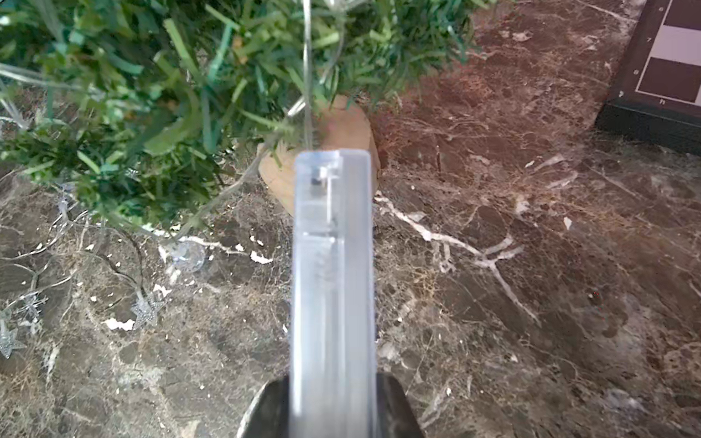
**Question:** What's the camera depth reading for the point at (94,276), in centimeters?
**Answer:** Relative to the camera, the point at (94,276) sits at a depth of 34.0 centimetres.

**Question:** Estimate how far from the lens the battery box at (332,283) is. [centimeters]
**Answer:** The z-distance from the camera to the battery box at (332,283) is 8.6 centimetres.

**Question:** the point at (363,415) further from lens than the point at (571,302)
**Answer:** no

